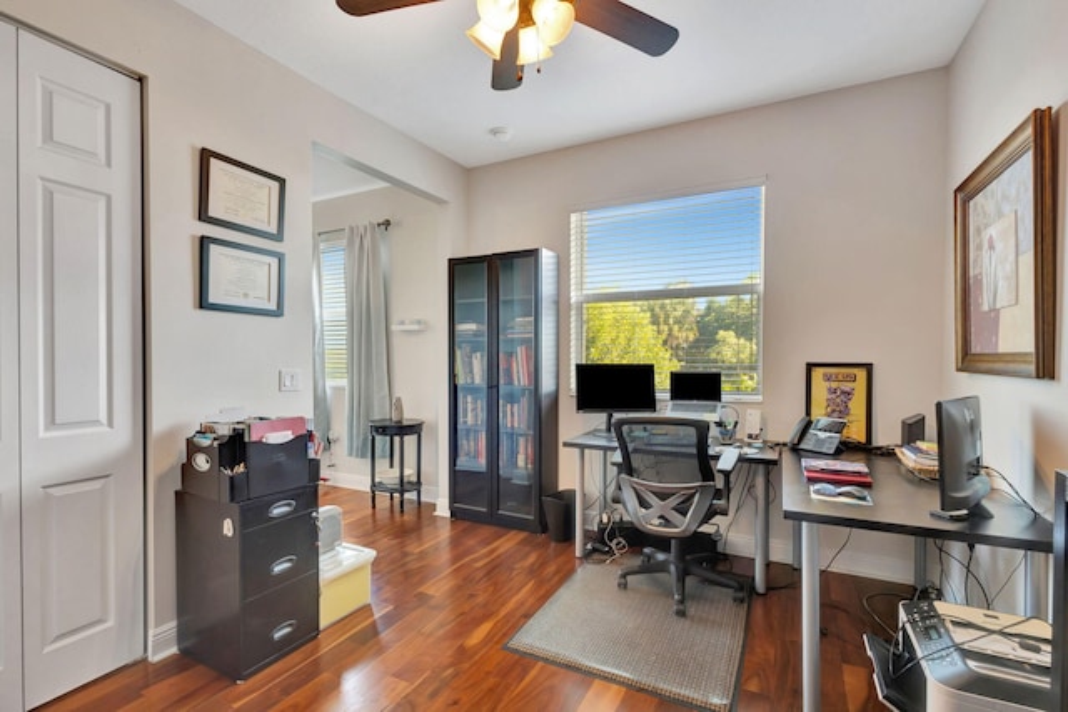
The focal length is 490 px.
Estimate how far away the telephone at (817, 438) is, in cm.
255.1
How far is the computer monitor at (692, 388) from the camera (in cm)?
301.2
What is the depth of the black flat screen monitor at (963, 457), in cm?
145.7
